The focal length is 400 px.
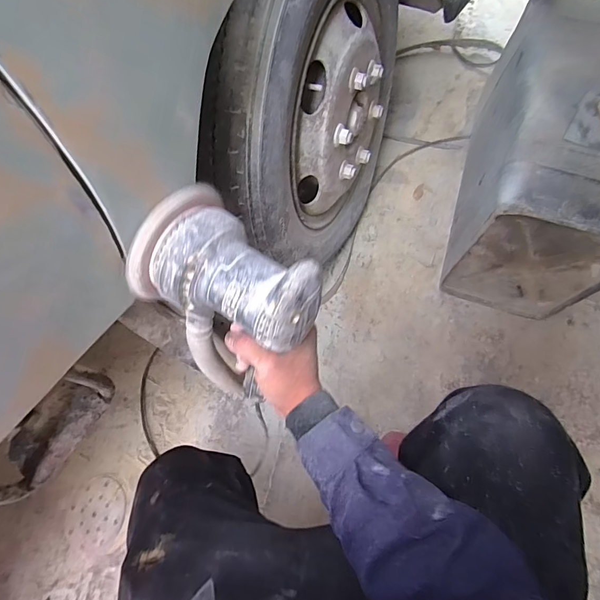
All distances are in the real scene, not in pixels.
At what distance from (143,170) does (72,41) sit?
11.5 centimetres

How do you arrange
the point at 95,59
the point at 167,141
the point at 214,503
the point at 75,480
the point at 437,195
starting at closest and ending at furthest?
the point at 95,59 < the point at 167,141 < the point at 214,503 < the point at 75,480 < the point at 437,195

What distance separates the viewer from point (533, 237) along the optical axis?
715 mm

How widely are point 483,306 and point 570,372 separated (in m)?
0.227

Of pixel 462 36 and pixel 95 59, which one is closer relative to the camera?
pixel 95 59

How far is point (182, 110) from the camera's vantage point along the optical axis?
34.6 centimetres

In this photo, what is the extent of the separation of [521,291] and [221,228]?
2.510 feet

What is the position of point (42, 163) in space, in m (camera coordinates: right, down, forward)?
(-0.178, -0.095, 0.274)

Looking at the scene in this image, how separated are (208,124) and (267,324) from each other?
272mm

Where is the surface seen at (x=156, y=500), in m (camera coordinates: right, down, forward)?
(-0.209, 0.289, 0.609)

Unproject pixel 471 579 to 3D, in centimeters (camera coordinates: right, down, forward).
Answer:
(13.6, 21.9, 33.1)

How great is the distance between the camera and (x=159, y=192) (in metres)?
0.377

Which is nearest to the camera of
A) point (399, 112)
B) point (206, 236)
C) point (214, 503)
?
point (206, 236)

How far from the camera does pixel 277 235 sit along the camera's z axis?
2.091 feet

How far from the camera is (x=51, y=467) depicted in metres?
0.572

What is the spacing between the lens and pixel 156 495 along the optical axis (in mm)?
615

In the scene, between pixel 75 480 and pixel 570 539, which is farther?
pixel 75 480

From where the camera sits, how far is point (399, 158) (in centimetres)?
115.1

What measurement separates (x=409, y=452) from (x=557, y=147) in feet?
1.988

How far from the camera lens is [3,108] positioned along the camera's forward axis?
23.6 cm

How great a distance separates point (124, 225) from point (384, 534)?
1.169 feet

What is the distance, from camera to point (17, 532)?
94.1 cm

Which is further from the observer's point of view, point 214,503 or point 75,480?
point 75,480
